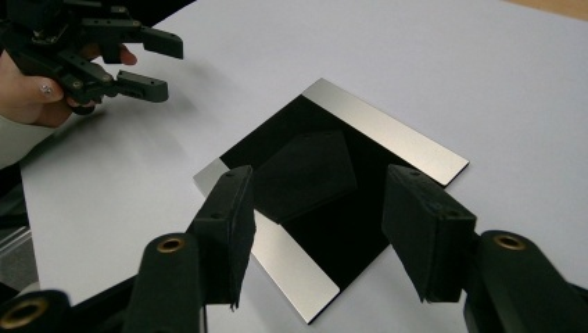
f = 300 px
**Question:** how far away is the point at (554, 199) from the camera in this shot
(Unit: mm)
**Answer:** approx. 191 mm

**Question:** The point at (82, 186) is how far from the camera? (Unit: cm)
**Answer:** approx. 29.2 cm

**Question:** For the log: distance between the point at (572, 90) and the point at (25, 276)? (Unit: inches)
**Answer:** approx. 63.4 in

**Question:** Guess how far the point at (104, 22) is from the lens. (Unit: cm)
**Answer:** approx. 27.9 cm

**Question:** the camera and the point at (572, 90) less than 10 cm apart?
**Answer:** no

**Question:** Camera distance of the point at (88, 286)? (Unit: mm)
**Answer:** approx. 231 mm

